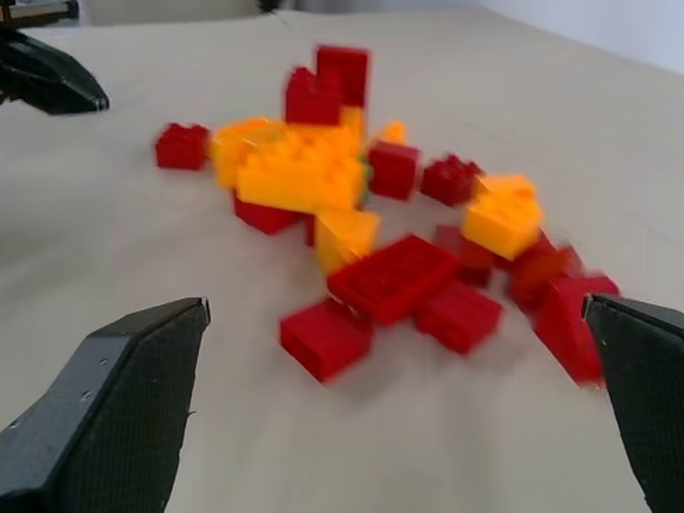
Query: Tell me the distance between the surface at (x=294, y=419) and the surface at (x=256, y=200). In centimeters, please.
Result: 13.1 centimeters
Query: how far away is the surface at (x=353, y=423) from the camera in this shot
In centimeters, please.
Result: 20.8 centimeters
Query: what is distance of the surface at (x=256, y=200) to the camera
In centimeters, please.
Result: 29.8 centimeters
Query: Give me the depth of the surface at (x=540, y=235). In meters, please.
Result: 0.296 meters
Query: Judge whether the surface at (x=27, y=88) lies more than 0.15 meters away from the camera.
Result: Yes
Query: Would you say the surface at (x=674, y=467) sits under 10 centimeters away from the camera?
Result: Yes
